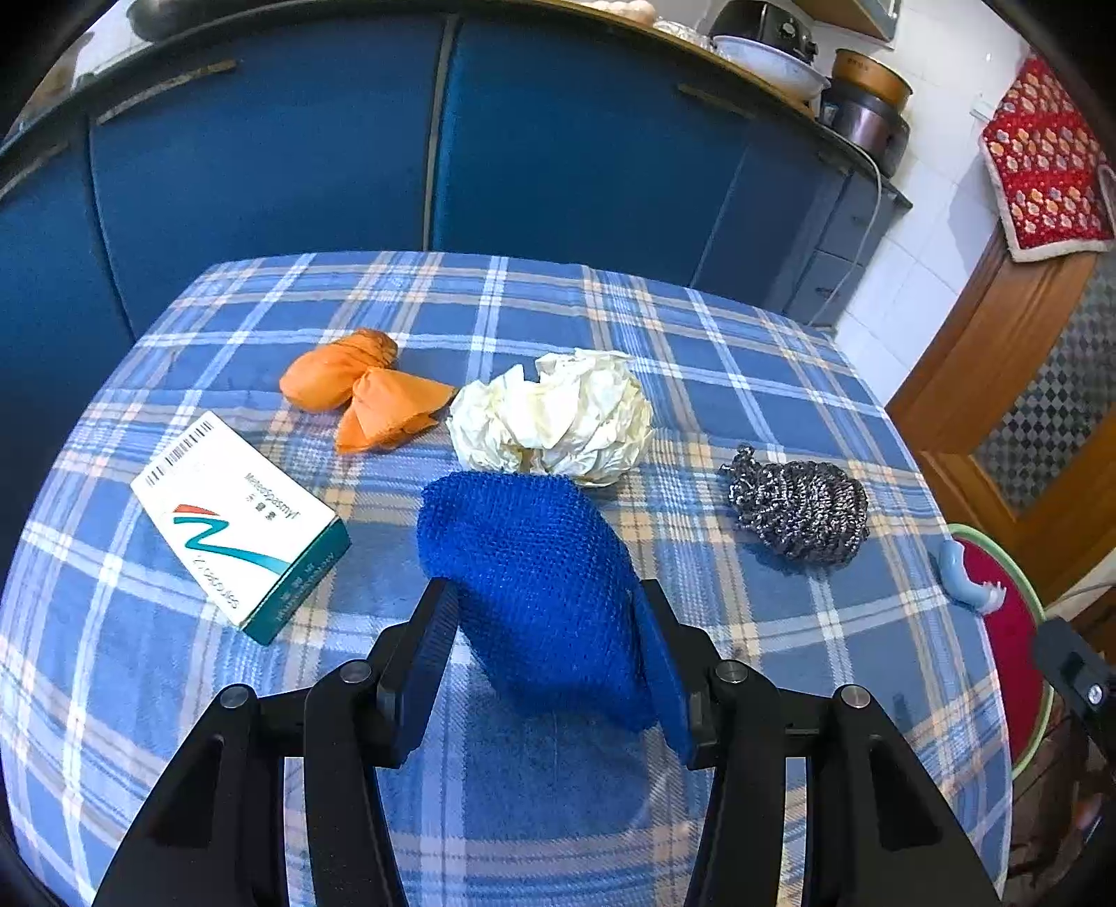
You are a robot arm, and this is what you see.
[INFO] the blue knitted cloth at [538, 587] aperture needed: 52 millimeters
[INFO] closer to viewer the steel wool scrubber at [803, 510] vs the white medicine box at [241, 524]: the white medicine box
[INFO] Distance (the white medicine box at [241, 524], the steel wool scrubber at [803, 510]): 198 millimeters
